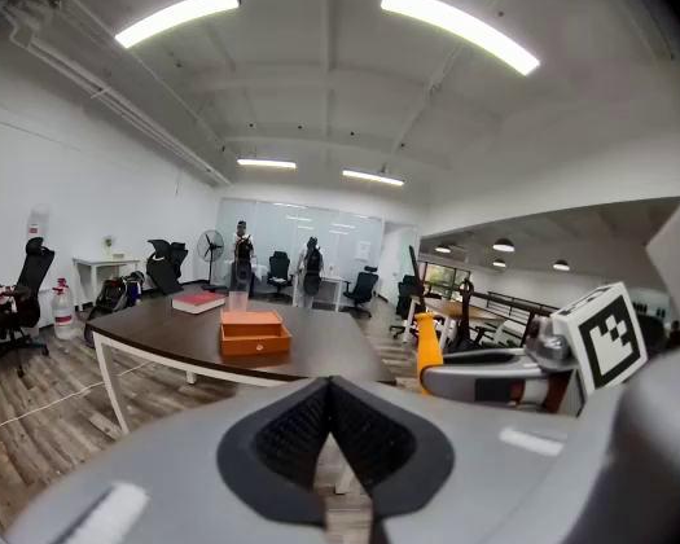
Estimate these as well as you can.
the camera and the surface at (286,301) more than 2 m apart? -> yes
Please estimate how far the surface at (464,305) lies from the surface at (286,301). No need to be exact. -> 3.4 m
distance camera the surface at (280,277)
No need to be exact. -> 4.5 m
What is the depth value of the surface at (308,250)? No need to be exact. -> 3.6 m
